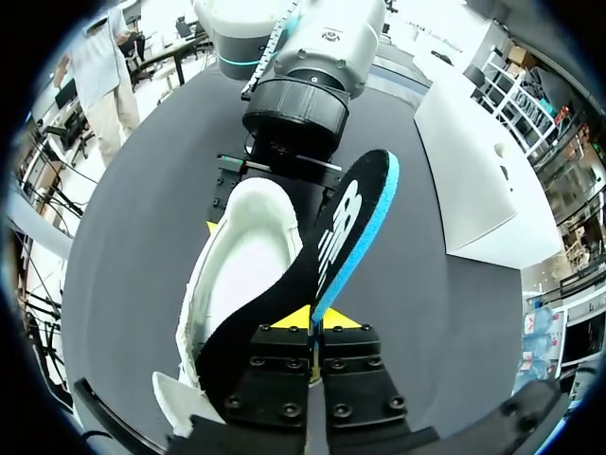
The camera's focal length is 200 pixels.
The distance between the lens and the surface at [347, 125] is 34.2 centimeters.
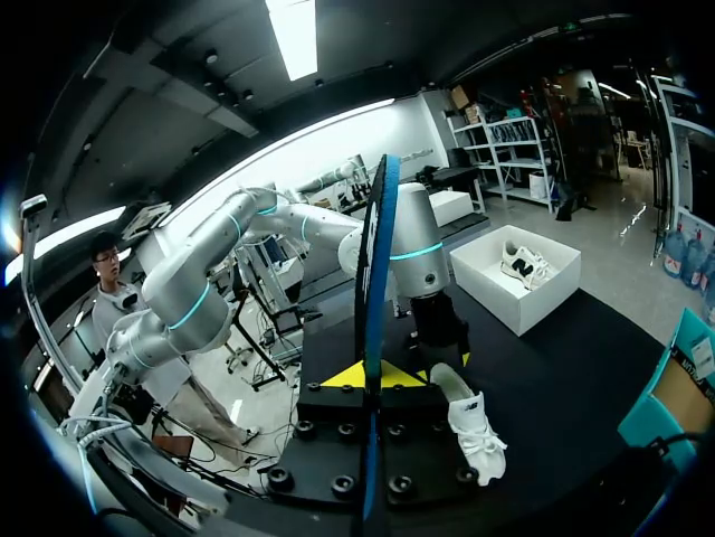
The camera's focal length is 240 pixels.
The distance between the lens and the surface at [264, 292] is 221.4 centimeters.
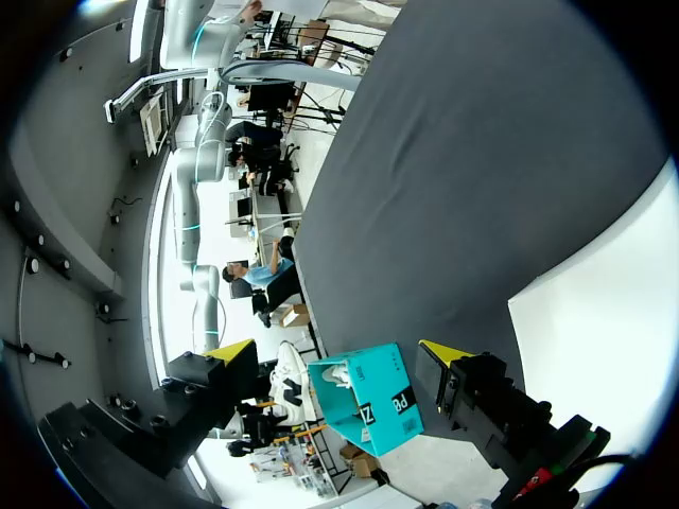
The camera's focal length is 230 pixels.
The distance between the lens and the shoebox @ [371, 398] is 45.7 centimeters.
